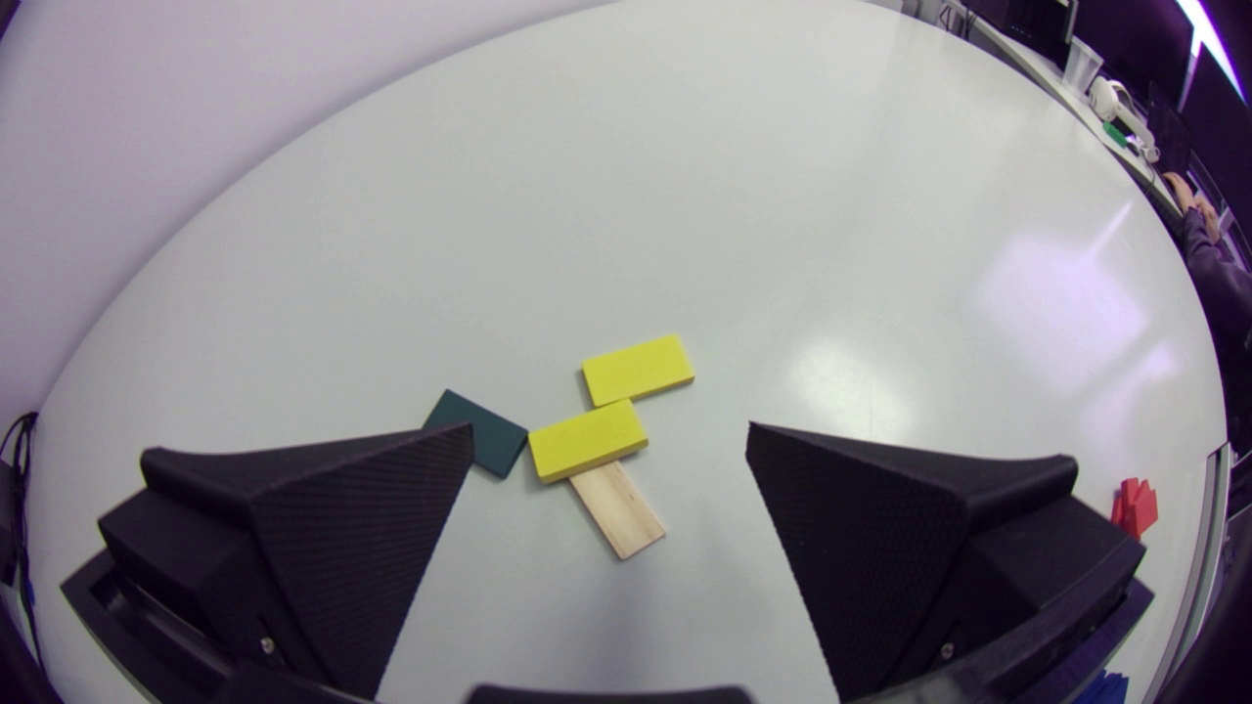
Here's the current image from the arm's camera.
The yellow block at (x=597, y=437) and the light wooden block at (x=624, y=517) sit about 3 centimetres from each other.
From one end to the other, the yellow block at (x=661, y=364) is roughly 4 centimetres.
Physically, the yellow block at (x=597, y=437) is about 4 centimetres in length.
